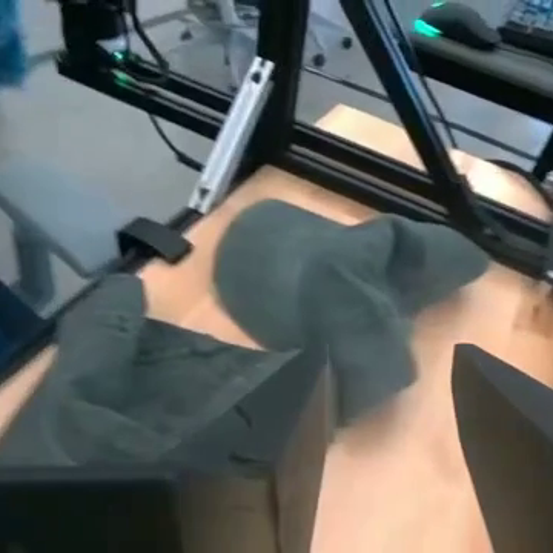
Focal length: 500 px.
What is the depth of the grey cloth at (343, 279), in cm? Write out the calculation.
True size: about 13.4 cm
Opposite edges: (275, 349), (404, 218)
Size in the image = sqrt((404 - 275)^2 + (349 - 218)^2) = 184 px
Distance from the camera = focal length * true size / size in the image = 500 * 13.4 / 184 = 36.4 cm
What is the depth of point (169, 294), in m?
0.387
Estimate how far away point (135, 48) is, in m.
0.606
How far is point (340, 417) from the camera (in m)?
0.327
